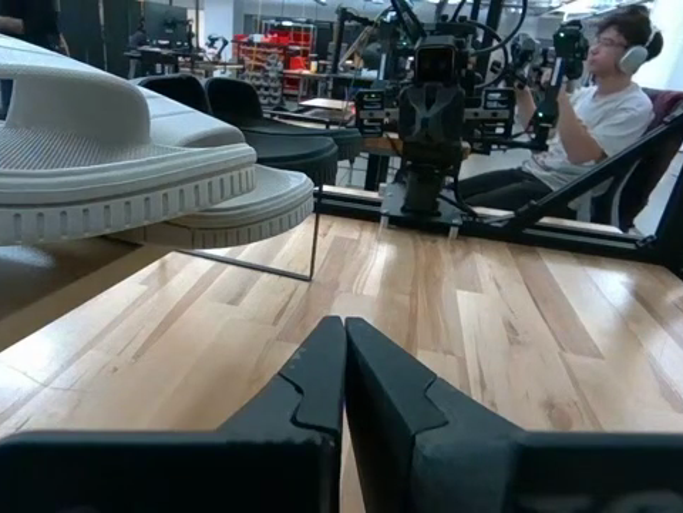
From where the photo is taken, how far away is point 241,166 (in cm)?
14.8

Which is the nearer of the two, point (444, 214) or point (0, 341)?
point (0, 341)

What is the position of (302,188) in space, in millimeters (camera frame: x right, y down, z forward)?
(-20, -33, 227)

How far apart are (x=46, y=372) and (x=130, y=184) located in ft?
0.994

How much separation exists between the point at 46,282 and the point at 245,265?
15.16 inches

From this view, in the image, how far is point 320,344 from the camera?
88 mm

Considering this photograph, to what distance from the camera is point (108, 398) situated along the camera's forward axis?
323mm

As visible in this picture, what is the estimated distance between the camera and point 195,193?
131 mm

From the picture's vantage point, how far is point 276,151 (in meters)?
0.310

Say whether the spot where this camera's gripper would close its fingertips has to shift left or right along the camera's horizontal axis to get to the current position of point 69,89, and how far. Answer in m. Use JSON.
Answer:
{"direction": "left", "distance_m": 0.093}

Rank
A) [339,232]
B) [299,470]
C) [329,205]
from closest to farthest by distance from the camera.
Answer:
[299,470], [339,232], [329,205]

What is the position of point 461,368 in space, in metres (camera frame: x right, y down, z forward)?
(0.106, 0.099, 0.416)

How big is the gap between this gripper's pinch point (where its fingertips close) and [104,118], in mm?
125

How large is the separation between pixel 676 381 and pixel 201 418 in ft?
1.379

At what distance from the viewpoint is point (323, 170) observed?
321mm

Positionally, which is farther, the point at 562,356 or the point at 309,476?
the point at 562,356

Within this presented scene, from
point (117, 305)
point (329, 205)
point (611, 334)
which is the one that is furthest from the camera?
point (329, 205)

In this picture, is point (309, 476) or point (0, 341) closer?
point (309, 476)

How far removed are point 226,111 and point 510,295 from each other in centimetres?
38.5

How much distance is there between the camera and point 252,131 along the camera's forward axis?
1.259ft

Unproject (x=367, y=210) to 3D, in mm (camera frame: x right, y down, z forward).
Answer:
(42, -76, 771)

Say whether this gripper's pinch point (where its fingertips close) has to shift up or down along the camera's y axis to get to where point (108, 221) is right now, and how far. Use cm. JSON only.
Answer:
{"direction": "up", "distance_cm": 2.9}

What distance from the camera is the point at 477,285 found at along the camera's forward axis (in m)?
0.582

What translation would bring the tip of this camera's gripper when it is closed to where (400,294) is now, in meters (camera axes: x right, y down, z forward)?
(0.065, 0.023, 0.428)

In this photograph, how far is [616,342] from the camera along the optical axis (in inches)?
19.30

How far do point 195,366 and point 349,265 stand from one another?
271 mm

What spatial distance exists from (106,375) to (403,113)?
473 millimetres
